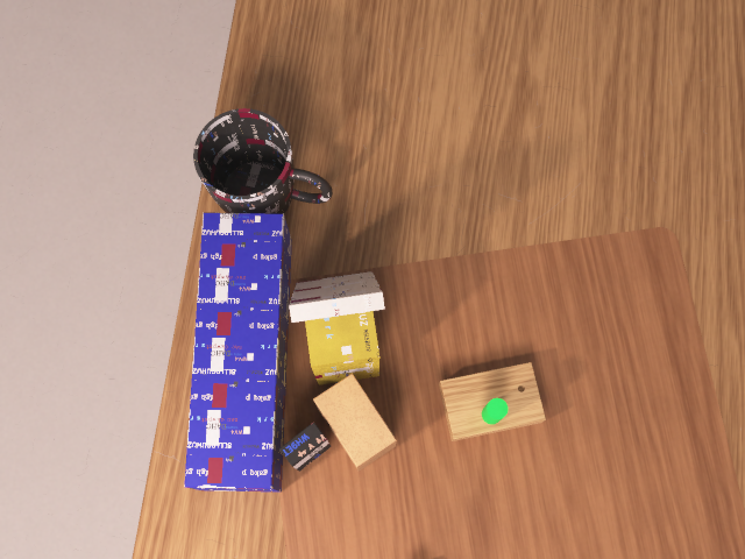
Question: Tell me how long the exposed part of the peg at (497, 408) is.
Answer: 4.2 cm.

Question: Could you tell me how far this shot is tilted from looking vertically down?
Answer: 15 degrees.

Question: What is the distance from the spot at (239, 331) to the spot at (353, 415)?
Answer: 12.2 cm.

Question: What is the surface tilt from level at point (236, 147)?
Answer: 84 degrees.

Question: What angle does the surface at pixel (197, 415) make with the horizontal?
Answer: 0 degrees.

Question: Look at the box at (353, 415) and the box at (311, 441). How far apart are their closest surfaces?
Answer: 0.9 cm.

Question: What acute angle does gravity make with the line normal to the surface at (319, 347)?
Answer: 0 degrees.

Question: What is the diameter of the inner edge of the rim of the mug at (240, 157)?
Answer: 8.0 cm.

